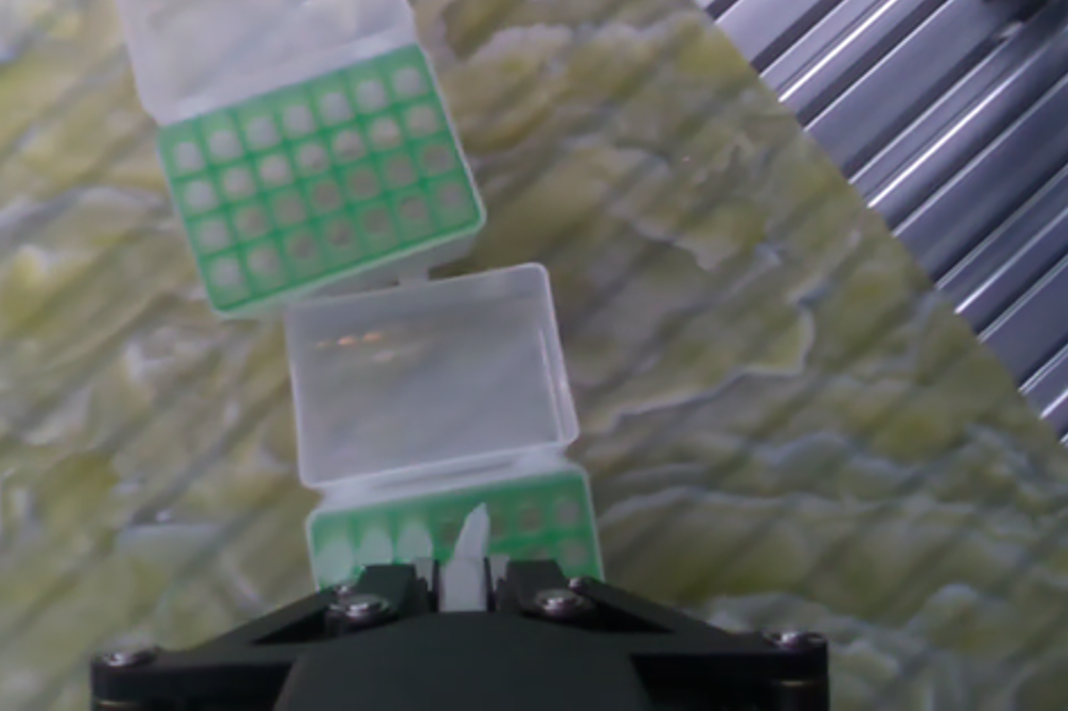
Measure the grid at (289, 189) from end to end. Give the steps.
Physical span ~ 12.1 cm
Endpoints: (184, 225), (452, 136)
Apparent span = sqrt((452 - 184)**2 + (225 - 136)**2) = 282 px
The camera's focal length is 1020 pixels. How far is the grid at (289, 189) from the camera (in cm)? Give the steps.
Distance from the camera = focal length * physical span / apparent span = 1020 * 12.1 / 282 = 43.8 cm
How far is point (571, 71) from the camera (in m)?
0.58
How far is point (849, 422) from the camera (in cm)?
59.0
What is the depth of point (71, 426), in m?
0.57
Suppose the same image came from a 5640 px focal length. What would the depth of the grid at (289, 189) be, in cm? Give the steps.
Distance from the camera = focal length * physical span / apparent span = 5640 * 12.1 / 282 = 242.0 cm
